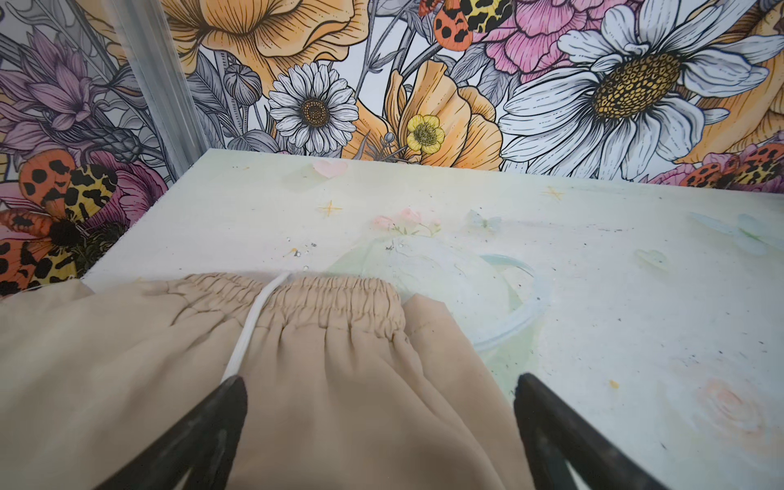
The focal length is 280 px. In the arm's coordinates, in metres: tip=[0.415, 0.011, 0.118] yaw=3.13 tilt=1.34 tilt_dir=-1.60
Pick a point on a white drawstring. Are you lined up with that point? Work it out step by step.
White drawstring: at (251, 313)
Going straight down, the gripper lands at: (367, 476)
Error right in the picture ~ -0.076 m
Error up in the picture ~ 0.064 m
Picture right, in the arm's axes = (cos(yaw), sin(yaw)) = (cos(3.13), sin(3.13)) = (-1.000, 0.012)
Picture up, in the arm's axes = (-sin(yaw), cos(yaw)) = (-0.012, -1.000)
Move = error right * picture right + error up * picture up = -0.076 * (-1.000, 0.012) + 0.064 * (-0.012, -1.000) = (0.075, -0.065) m
New position = tip + move = (0.415, 0.011) + (0.075, -0.065) = (0.490, -0.054) m
Distance to move = sqrt(0.075**2 + (-0.065)**2) = 0.099 m
Lined up (within 0.02 m)? 0.099 >= 0.02, so no
